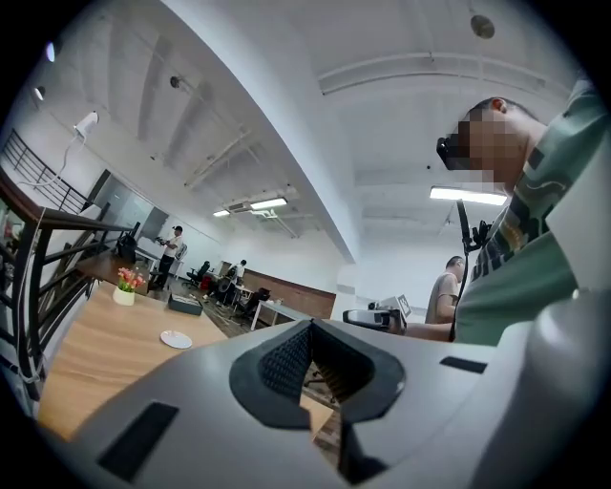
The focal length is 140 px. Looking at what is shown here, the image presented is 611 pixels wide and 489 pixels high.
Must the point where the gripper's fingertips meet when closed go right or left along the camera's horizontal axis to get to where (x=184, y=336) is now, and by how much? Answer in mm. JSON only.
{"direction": "left", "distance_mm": 634}

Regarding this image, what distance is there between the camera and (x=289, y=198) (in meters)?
3.51

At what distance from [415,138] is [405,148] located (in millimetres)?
236

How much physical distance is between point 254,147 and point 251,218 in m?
2.96

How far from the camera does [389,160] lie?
2.02 metres

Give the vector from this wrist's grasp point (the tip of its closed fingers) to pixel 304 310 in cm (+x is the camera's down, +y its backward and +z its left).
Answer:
(153.5, -335.4, 10.3)

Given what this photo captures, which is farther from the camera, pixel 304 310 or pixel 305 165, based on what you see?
pixel 304 310

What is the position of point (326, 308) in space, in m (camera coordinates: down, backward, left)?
(1.432, -3.218, -0.447)

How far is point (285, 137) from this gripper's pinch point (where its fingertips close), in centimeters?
128.0

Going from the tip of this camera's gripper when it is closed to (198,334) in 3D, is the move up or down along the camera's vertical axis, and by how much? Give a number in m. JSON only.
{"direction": "down", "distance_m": 0.449}

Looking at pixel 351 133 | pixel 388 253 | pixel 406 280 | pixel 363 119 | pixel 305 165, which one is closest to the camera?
pixel 305 165

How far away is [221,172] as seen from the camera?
350.2 cm

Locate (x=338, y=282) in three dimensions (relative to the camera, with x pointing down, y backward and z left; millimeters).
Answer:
(746, -3047, -662)

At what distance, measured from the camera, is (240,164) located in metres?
3.08

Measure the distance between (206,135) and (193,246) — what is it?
4483 mm

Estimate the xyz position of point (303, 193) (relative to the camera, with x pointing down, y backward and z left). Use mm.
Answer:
(-576, -1468, 50)

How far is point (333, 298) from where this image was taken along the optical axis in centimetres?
324.4

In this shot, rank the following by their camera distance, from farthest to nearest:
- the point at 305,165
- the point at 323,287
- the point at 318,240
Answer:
the point at 318,240
the point at 323,287
the point at 305,165

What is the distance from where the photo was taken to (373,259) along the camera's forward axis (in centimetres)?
308.1

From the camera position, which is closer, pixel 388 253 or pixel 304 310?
pixel 388 253

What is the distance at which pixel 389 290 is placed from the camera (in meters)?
2.67

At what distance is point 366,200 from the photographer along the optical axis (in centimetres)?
287.2

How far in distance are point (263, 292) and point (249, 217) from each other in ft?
9.93

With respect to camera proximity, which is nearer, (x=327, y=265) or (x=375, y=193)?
(x=375, y=193)

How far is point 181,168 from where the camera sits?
373.5cm

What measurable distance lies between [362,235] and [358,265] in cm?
75.2

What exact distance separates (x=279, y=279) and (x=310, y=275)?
1056 millimetres
